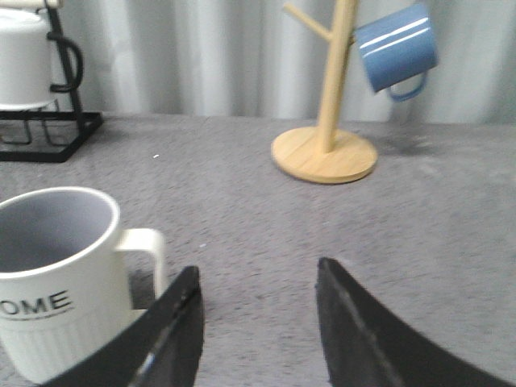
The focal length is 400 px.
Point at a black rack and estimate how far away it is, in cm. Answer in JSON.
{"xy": [54, 133], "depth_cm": 55.2}
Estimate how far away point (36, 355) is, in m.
0.221
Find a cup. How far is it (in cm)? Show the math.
Position in the image: (27, 88)
Opposite edges: (41, 18), (41, 106)
Apparent size = 106 - 18 = 88 px
Real size ≈ 9.2 cm
Depth = focal length * real size / apparent size = 400 * 9.2 / 88 = 41.8 cm
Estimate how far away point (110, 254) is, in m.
0.218
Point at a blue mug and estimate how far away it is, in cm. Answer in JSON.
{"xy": [397, 43], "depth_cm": 38.4}
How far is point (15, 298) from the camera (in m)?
0.195
